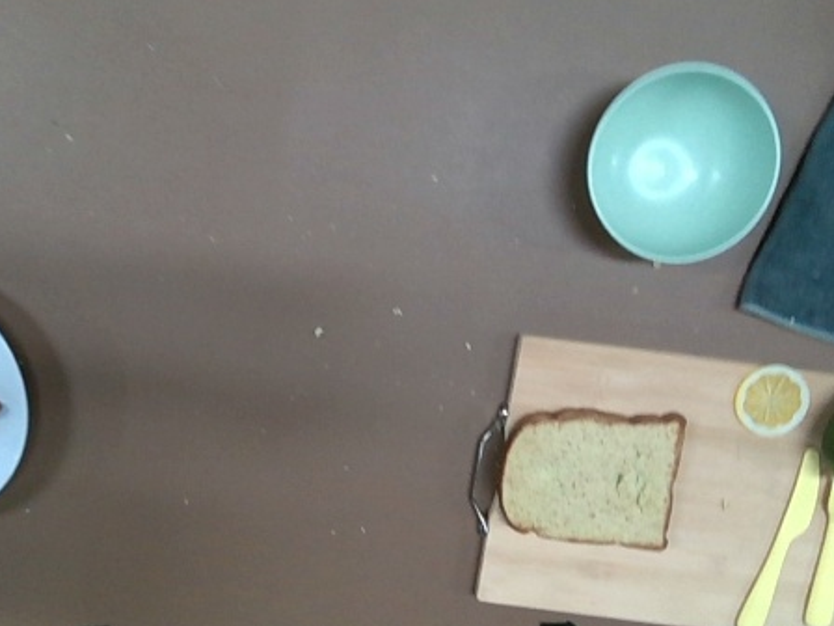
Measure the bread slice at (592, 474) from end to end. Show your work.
True span ≈ 13.8 cm
Edges: (503, 467), (673, 482)
Span in pixels = √((673 - 503)² + (482 - 467)²) = 171 px
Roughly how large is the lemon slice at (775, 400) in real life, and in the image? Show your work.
True span ≈ 5.8 cm
Edges: (736, 400), (808, 400)
Span in pixels = 808 - 736 = 72 px
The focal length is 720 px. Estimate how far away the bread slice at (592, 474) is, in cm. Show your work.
Depth = focal length · true span / span in pixels = 720 · 13.8 / 171 = 58.1 cm
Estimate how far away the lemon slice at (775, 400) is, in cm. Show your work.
Depth = focal length · true span / span in pixels = 720 · 5.8 / 72 = 58.0 cm
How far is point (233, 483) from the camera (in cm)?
62.3
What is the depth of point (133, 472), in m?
0.625
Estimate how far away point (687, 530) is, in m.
0.607
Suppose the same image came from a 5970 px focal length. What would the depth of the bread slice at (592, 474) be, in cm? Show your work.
Depth = focal length · true span / span in pixels = 5970 · 13.8 / 171 = 481.8 cm
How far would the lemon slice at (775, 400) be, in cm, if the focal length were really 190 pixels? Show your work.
Depth = focal length · true span / span in pixels = 190 · 5.8 / 72 = 15.3 cm
